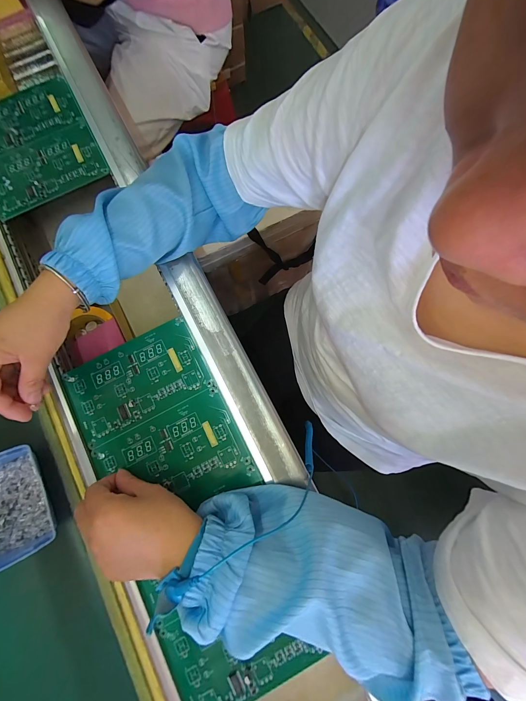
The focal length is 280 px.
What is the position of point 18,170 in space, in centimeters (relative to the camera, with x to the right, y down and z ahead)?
(-38.9, -28.6, 40.7)

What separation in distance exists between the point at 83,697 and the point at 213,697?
0.463ft

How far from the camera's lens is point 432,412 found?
0.26 meters

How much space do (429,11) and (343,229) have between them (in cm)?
14.0

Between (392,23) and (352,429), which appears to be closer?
(392,23)

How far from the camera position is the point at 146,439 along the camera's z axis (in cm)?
34.3

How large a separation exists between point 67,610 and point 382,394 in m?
0.43

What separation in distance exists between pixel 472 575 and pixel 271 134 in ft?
1.36

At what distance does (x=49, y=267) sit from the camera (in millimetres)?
269

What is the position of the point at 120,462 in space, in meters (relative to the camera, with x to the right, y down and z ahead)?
(-0.173, 0.134, 0.340)

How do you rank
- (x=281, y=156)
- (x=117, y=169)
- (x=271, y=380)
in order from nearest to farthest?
(x=281, y=156) → (x=117, y=169) → (x=271, y=380)

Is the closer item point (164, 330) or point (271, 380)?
point (164, 330)

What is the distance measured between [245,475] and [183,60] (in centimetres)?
108.8

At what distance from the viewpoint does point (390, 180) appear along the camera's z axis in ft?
0.67

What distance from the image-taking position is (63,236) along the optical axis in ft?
0.93

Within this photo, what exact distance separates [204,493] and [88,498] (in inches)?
4.71

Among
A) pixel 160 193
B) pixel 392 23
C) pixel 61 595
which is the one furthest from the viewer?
pixel 61 595

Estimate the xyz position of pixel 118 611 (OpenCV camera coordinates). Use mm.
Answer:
(-158, 282, 317)

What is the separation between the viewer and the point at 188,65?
73.8 centimetres

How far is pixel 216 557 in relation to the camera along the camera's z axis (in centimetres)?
24.8

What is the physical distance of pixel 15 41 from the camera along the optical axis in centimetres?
65.3

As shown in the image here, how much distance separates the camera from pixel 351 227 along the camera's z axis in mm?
257
